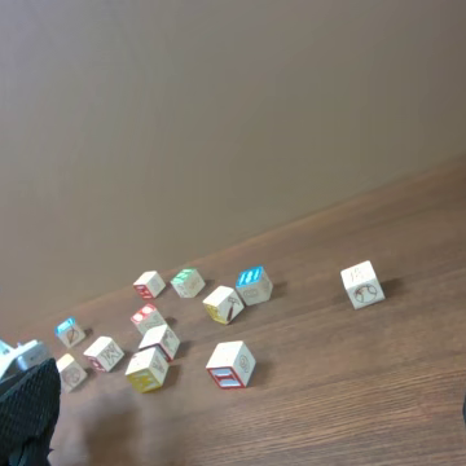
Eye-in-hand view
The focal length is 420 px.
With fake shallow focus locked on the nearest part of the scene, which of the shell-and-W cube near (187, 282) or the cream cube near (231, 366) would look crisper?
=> the cream cube
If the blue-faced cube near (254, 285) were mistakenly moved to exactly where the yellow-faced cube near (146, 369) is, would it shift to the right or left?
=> left
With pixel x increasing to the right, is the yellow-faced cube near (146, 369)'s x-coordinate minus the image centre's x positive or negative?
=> negative
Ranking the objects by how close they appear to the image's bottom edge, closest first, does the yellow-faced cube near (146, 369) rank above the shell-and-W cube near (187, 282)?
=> yes
